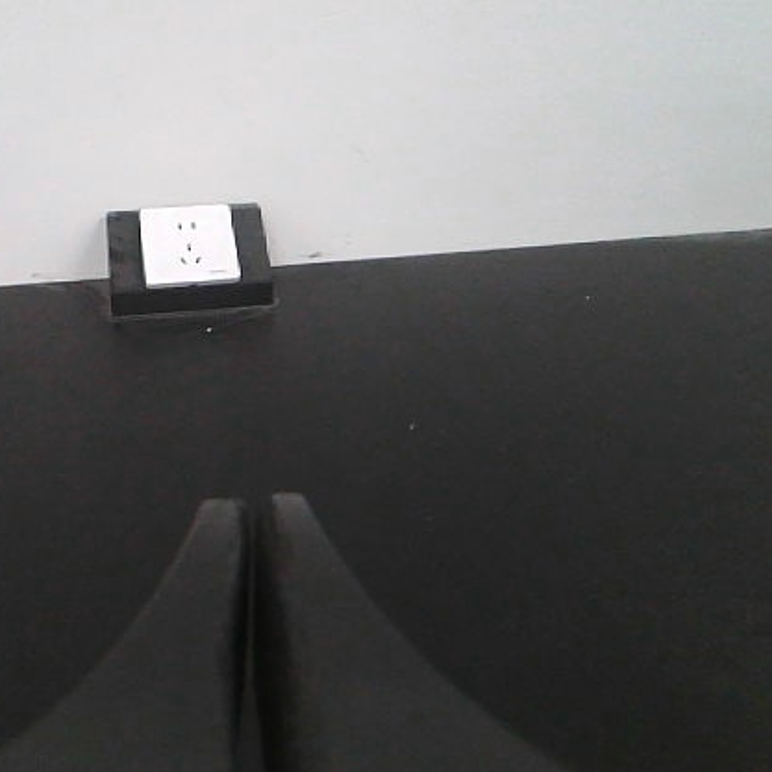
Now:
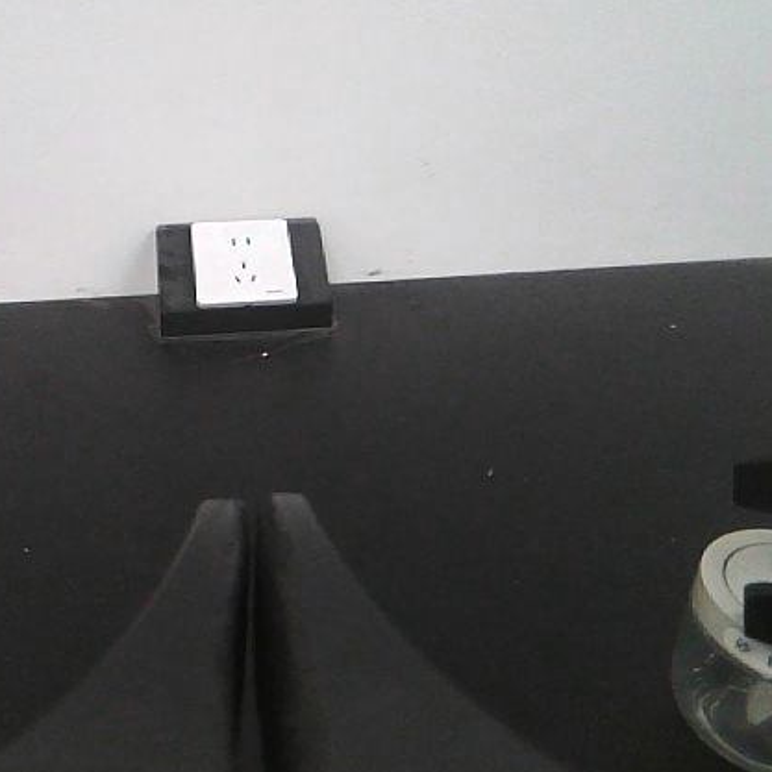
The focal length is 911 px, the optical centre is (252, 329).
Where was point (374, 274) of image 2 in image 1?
[314, 257]
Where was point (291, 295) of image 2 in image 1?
[234, 275]
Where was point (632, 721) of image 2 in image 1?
[523, 627]
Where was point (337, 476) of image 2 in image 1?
[273, 434]
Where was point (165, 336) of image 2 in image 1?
[116, 316]
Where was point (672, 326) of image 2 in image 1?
[585, 298]
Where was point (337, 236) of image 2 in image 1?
[278, 220]
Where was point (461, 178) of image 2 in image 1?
[392, 165]
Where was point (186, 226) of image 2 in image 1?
[134, 213]
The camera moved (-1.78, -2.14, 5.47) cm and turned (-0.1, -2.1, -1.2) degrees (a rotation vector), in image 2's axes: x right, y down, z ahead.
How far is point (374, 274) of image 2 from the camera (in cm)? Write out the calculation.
Same point in image 1: (314, 257)
Lens distortion: small
With the camera's turn undone = (314, 257) rotated by (0.1, 2.1, 1.2) degrees = (349, 257)
Disparity in x = 349 - 374 = -25 px
Pixels from centre = 349 - 252 = 97 px
Depth = (focal length * move right - pixels from centre * move ahead) / disparity = (911 * (-1.78) - 97 * 5.47) / (-25) = (-1621.58 - 530.59) / (-25) = -2152.17 / (-25) = 86.1 cm
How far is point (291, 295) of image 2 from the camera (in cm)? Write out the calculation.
Same point in image 1: (234, 275)
Lens distortion: small
With the camera's turn undone = (234, 275) rotated by (0.1, 2.1, 1.2) degrees = (269, 273)
Disparity in x = 269 - 291 = -22 px
Pixels from centre = 269 - 252 = 17 px
Depth = (focal length * move right - pixels from centre * move ahead) / disparity = (911 * (-1.78) - 17 * 5.47) / (-22) = (-1621.58 - 92.99) / (-22) = -1714.57 / (-22) = 77.9 cm
